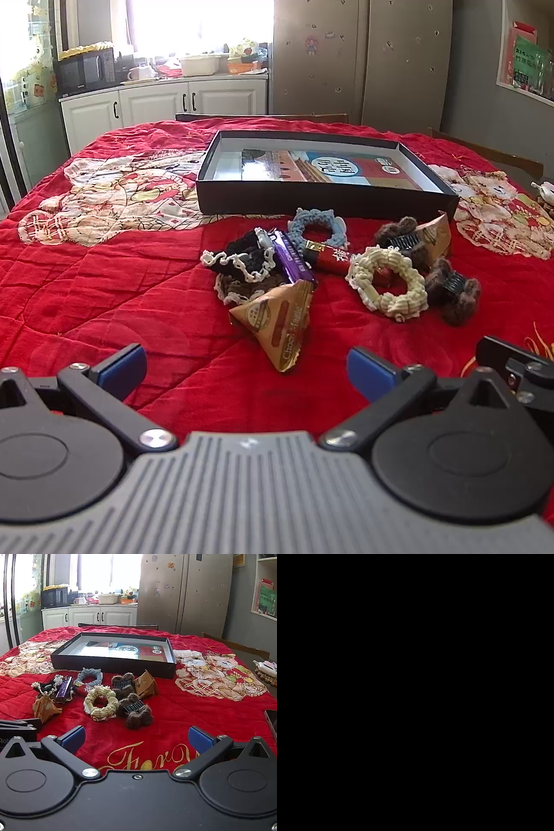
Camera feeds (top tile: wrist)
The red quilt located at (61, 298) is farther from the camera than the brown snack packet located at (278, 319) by 3.4 centimeters.
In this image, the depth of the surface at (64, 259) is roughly 27.3 centimeters.
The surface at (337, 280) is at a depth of 26.9 centimeters.
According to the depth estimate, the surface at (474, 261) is 30.6 centimeters from the camera.
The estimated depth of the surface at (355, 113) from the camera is 137.2 centimeters.
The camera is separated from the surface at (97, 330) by 21.0 centimeters.
